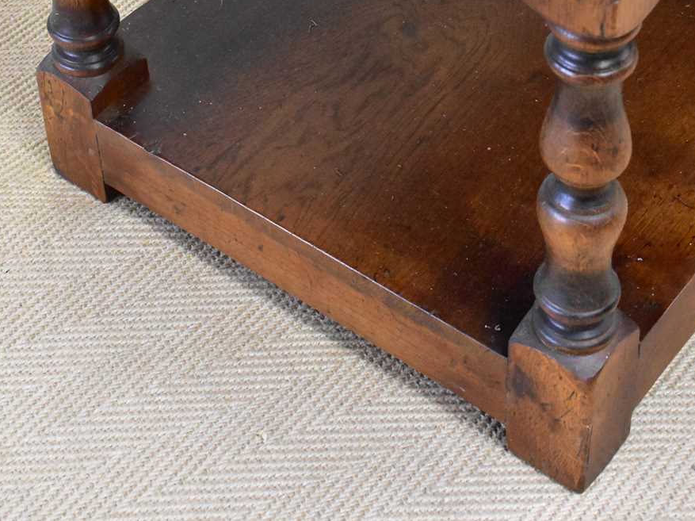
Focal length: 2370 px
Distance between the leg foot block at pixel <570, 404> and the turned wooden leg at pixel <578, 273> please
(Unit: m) 0.09
